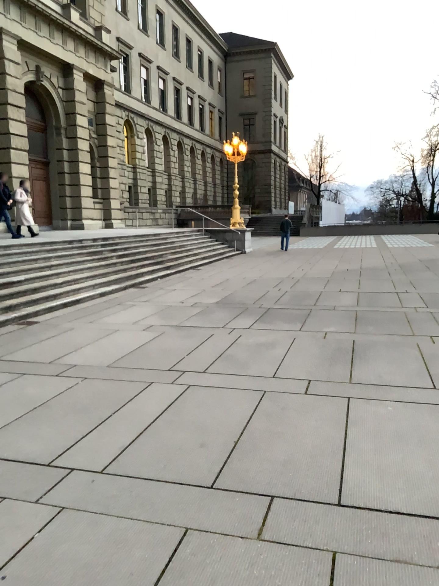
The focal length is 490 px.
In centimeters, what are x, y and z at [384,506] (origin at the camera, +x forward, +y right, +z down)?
(268, 91, 120)

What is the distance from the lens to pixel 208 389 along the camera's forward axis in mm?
4621

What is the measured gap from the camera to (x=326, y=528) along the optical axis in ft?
8.18

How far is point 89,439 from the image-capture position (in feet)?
11.7

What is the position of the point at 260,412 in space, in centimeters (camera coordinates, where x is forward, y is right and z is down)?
(404, 35, 104)

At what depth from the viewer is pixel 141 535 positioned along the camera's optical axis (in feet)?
8.11

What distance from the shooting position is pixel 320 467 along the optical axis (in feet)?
10.2

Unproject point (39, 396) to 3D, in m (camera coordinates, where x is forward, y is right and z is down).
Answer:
(4.52, -1.66, 1.01)

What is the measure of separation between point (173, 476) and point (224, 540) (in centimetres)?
69

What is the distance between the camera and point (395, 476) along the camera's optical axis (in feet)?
9.77

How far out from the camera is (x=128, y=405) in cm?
425

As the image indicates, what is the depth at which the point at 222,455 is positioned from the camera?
10.8 feet

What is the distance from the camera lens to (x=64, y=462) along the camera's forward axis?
10.6 ft

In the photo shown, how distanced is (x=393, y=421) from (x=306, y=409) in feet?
2.24

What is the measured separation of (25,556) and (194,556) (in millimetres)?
821
